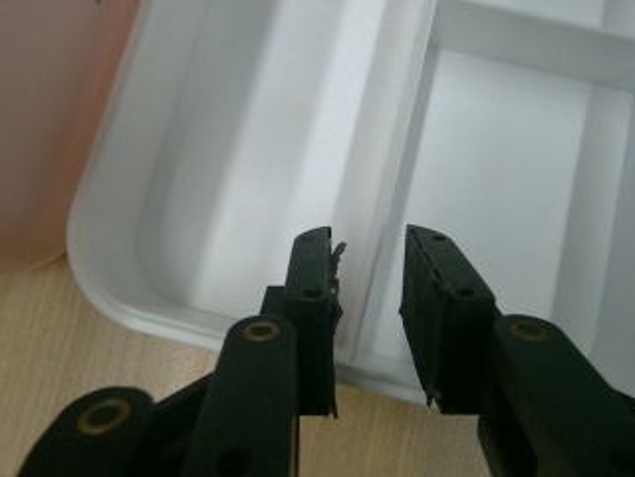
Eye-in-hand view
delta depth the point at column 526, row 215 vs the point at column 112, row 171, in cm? ~2.1 cm.
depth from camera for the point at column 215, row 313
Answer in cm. ~13.4 cm.
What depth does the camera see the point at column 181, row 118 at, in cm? ~14.2 cm.
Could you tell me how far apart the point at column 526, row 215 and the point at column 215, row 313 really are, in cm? ~10.4 cm.
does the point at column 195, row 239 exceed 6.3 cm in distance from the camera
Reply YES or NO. YES.
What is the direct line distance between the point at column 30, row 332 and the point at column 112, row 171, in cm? ~6.2 cm.
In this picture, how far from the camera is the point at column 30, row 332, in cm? ~13.6 cm.
